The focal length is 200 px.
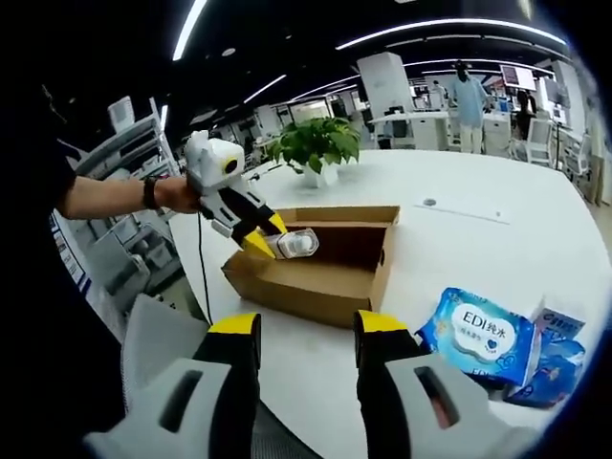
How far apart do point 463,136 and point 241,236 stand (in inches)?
109.74

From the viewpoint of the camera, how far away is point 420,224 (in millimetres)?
434

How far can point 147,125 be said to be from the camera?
1.552 meters

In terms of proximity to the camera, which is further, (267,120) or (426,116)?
(267,120)

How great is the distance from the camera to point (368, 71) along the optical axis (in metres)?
3.861

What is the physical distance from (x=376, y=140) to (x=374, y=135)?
256 millimetres

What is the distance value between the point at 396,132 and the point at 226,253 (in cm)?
447.1

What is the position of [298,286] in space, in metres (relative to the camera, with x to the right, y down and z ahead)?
(-0.016, 0.119, 0.389)

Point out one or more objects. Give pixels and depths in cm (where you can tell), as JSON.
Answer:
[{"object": "cardboard box", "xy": [316, 267], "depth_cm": 42.5}, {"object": "blue wet wipes pack", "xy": [484, 339]}]

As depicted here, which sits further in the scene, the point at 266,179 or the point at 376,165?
the point at 266,179

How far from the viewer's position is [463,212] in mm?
404

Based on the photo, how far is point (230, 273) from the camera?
0.357 metres

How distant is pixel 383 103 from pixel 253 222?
17.676 feet

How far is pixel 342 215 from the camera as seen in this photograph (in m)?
0.525

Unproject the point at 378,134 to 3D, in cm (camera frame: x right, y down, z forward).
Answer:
(162.8, -210.8, 406.8)

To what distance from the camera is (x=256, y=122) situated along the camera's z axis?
5.516 meters

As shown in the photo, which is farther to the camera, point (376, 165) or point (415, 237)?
point (376, 165)

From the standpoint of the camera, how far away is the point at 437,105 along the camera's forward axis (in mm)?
3361
